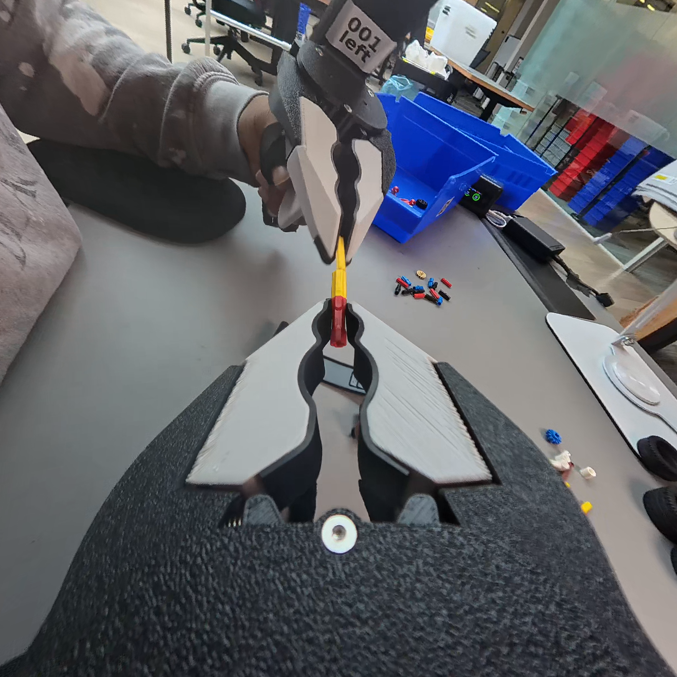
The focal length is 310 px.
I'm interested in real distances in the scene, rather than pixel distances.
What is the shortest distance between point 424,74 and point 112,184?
261.4 centimetres

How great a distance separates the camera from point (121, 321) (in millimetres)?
216

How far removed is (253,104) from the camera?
9.78 inches

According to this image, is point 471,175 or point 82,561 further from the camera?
point 471,175

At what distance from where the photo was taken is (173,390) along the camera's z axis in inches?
7.81

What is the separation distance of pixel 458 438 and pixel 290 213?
0.559 ft

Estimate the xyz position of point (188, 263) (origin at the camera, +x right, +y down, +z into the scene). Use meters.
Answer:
(-0.130, -0.066, 0.270)

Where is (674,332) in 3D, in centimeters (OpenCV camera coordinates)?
(167.9, -3.4, 151.3)

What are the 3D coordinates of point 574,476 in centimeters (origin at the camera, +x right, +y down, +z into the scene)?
(20.8, 12.0, 26.9)

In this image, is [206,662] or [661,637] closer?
[206,662]

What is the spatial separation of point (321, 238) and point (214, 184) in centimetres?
23.4

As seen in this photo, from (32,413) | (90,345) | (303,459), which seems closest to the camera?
(303,459)

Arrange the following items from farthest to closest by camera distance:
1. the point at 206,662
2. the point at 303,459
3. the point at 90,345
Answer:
the point at 90,345
the point at 303,459
the point at 206,662

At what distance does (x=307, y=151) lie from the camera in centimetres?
16.7

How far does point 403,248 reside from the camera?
42.0 centimetres

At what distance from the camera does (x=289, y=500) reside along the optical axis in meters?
0.075

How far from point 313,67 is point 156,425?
23.7cm

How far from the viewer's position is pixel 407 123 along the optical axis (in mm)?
577

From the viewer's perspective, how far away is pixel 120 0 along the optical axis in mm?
2903

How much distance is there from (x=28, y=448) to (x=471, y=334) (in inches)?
14.39

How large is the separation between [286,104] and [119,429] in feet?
0.666

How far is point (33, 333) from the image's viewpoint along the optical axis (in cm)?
19.2

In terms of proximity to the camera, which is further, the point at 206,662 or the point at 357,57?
the point at 357,57
